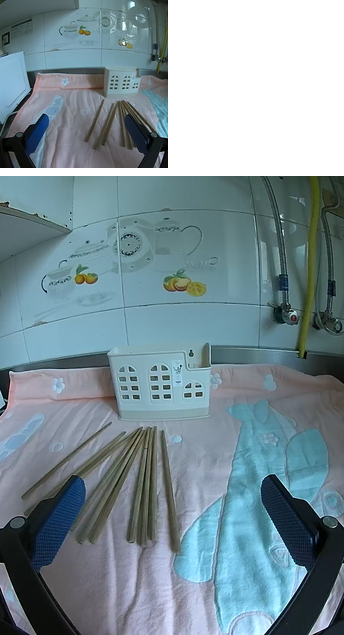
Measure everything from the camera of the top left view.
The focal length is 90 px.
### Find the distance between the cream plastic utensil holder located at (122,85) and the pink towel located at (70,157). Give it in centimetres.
About 36.4 centimetres apart.

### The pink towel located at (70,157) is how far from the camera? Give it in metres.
It's 0.183 metres away.

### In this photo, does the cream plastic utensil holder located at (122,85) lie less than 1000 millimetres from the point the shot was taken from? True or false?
true

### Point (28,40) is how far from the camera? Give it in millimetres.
Looks like 457 millimetres.

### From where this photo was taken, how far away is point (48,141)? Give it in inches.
Close to 8.8 inches.

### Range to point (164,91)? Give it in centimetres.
The camera is 46.3 centimetres from point (164,91).

